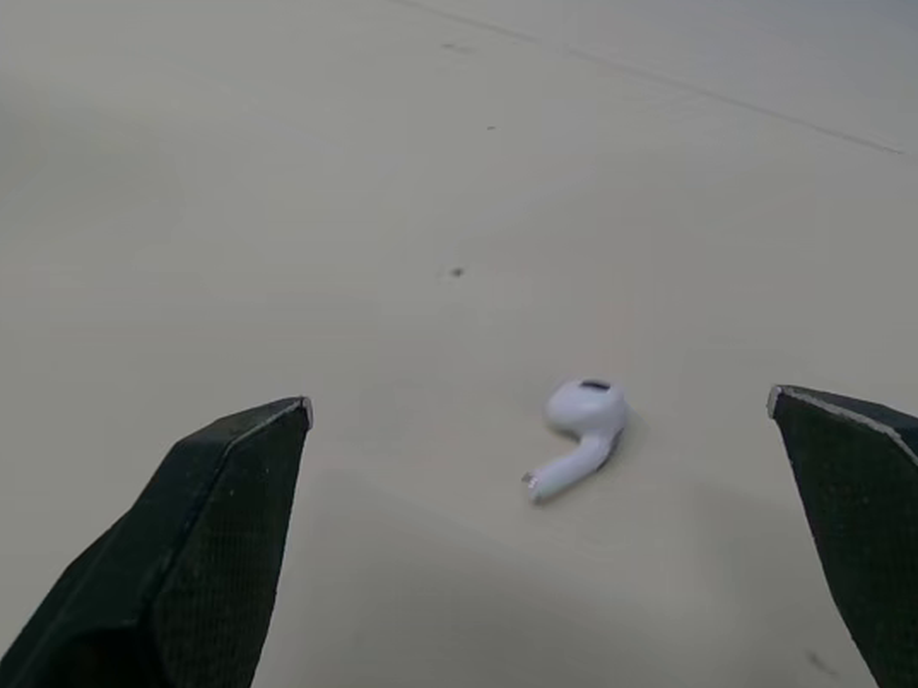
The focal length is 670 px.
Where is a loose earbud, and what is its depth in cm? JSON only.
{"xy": [578, 433], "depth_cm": 14.4}
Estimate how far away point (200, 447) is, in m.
0.075
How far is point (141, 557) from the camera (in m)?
0.060
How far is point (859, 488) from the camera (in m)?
0.079
